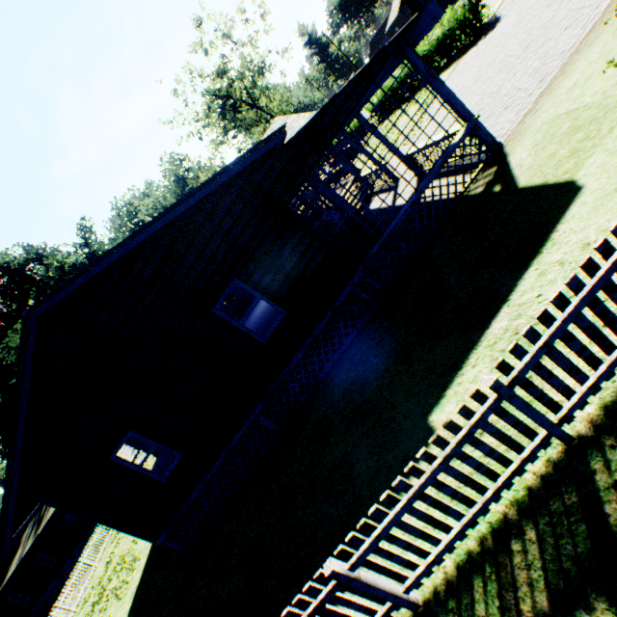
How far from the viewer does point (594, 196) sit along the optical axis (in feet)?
15.3

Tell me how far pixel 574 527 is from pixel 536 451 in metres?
0.65

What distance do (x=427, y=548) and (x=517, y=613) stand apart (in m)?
0.86

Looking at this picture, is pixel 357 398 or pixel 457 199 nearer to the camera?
pixel 357 398

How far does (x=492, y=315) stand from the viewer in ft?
16.4

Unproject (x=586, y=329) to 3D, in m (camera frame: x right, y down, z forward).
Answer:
(2.66, 0.20, 2.95)

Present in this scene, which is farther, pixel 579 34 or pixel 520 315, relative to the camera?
pixel 579 34

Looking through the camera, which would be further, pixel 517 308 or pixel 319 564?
pixel 319 564

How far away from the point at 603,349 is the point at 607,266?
87cm

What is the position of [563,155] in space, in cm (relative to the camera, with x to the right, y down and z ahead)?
(473, -284, 573)

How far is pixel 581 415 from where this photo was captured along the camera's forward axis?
3.25 metres

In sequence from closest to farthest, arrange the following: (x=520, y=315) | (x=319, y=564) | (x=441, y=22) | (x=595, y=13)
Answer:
(x=520, y=315) < (x=319, y=564) < (x=595, y=13) < (x=441, y=22)

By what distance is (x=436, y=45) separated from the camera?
18500 millimetres

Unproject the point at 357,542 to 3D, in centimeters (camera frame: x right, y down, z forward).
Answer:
(51, 243, 321)

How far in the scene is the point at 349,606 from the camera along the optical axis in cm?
344

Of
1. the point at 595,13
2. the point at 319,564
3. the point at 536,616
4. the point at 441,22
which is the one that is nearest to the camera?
the point at 536,616

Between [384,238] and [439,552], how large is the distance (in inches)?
248

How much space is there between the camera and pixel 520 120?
7762 mm

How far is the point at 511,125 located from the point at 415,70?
298 cm

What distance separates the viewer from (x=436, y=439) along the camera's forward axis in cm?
302

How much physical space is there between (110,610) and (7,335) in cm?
3896

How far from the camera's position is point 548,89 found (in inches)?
296

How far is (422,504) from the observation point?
4145 millimetres
